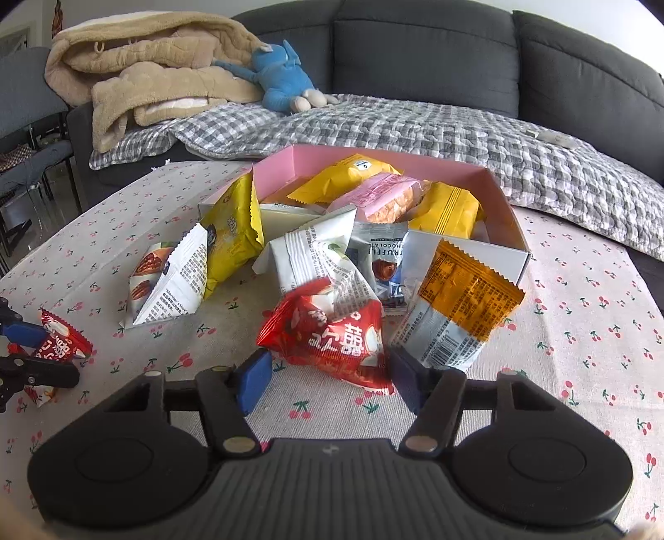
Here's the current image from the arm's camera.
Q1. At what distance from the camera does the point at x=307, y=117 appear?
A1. 476 mm

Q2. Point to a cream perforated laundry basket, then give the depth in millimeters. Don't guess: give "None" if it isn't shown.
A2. None

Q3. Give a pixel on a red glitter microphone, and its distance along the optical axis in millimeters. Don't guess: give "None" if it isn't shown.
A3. None

